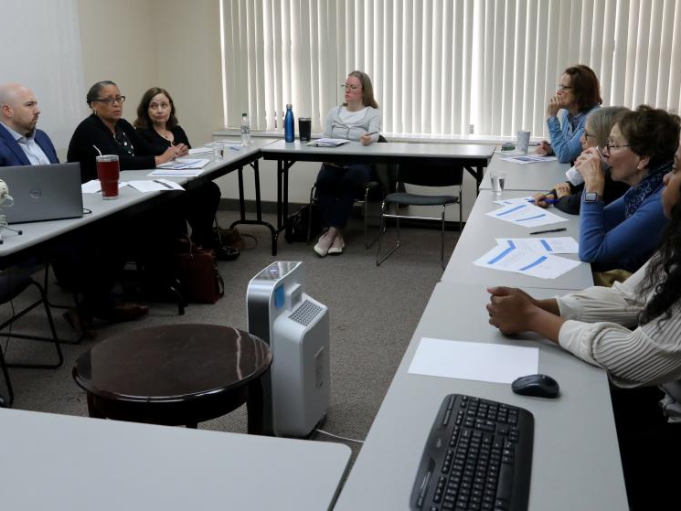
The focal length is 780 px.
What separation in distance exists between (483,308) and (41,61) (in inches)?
163

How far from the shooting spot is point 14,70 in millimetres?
4967

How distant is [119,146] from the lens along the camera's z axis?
15.5 ft

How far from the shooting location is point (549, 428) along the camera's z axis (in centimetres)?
153

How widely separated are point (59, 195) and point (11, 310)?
4.85ft

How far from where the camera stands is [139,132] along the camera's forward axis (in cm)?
520

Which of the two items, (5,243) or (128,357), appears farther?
(5,243)

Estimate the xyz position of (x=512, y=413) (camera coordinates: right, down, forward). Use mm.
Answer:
(340, 313, 1546)

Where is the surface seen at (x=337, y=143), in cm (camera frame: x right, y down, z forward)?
(-2, -84, 582)

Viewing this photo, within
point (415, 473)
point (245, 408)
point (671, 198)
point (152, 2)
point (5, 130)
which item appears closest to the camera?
point (415, 473)

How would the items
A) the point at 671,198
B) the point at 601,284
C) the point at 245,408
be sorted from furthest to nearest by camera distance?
the point at 245,408 → the point at 601,284 → the point at 671,198

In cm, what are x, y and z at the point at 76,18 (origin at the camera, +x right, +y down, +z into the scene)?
(-193, -173, 562)

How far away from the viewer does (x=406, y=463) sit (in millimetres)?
1399

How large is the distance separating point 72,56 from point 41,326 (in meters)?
2.28

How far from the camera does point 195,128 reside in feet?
23.0

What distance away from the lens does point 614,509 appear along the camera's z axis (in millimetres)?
1254

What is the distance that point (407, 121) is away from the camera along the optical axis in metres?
6.56

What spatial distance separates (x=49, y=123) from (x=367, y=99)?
7.80 feet

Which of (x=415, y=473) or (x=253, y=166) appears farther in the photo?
(x=253, y=166)

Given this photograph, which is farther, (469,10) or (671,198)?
(469,10)

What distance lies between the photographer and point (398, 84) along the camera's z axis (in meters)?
6.49

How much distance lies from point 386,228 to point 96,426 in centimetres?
506

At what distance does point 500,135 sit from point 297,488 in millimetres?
5459
